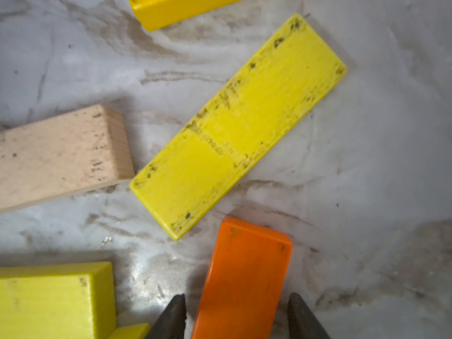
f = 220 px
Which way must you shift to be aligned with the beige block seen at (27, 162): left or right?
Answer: left
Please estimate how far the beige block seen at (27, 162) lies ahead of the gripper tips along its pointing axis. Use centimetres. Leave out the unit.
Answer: 2.0
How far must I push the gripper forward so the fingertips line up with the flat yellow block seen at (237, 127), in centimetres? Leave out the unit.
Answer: 2.1
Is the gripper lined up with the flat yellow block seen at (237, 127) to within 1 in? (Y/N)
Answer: N
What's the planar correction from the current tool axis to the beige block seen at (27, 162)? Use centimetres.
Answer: 8.6 to the left / 5.4 up
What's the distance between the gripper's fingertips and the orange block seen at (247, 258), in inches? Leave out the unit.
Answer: 1.0
